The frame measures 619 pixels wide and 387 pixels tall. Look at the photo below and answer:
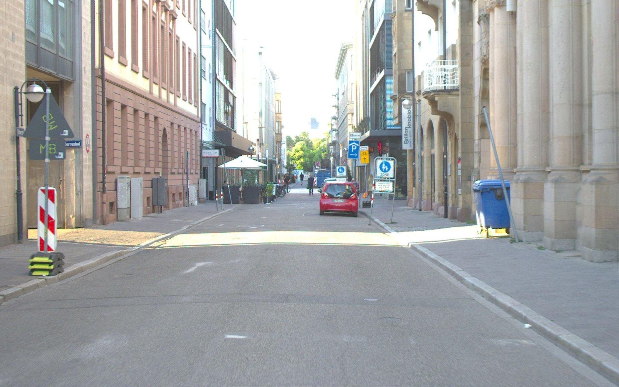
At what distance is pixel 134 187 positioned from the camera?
3701 cm

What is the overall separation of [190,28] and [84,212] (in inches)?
1010

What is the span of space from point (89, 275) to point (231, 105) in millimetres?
59281

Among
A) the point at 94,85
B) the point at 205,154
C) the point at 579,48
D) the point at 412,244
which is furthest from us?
the point at 205,154

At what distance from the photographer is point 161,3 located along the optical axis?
45430 millimetres

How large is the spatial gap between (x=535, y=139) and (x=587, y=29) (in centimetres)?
383

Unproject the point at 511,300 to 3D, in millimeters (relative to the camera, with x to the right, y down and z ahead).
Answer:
(2563, 1382, 13895)

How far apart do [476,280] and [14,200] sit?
11.3 meters

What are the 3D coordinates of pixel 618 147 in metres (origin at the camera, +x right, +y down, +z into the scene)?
(5.03, -0.68, 17.85)

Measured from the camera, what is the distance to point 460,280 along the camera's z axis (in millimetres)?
17644

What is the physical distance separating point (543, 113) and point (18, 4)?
460 inches

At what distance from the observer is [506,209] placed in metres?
25.9

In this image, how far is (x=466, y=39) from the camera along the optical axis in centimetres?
3696

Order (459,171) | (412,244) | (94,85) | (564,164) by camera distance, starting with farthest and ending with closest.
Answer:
(459,171)
(94,85)
(412,244)
(564,164)

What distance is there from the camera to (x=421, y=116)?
5035 centimetres

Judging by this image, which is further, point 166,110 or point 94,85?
point 166,110

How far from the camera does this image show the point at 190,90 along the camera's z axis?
2188 inches

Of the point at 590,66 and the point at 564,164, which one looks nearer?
the point at 590,66

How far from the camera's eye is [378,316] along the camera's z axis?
12.6 meters

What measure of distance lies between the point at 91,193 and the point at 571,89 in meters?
15.9

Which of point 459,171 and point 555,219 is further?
point 459,171

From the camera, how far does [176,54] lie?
50483 millimetres

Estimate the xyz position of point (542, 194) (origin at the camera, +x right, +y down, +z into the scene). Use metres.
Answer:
(5.05, 0.10, 23.74)
